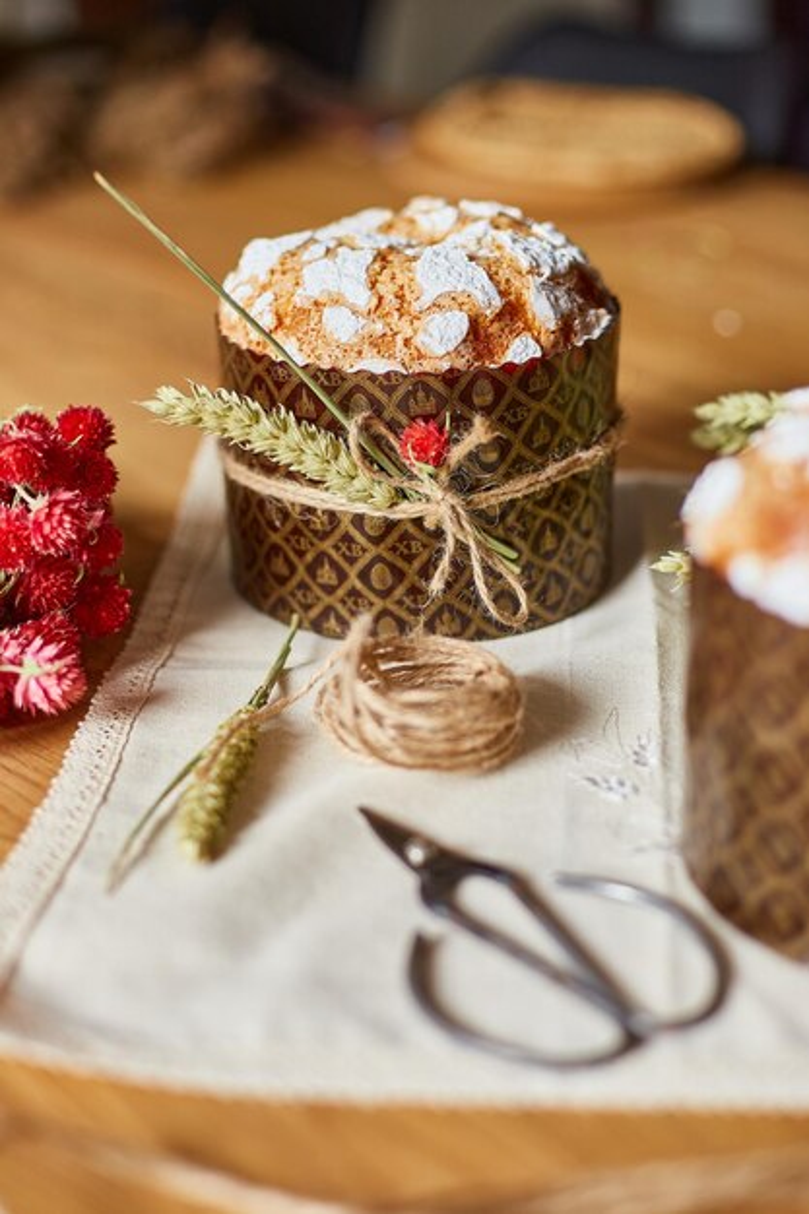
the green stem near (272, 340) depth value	69.8 centimeters
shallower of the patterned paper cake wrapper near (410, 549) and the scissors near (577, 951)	the scissors
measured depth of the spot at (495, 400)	72.1 centimeters
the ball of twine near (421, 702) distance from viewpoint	67.4 centimeters
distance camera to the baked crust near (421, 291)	72.2 centimeters
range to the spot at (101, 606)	74.3 centimeters
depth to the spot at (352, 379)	71.4 centimeters
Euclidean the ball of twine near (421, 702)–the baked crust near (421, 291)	14.4 centimeters
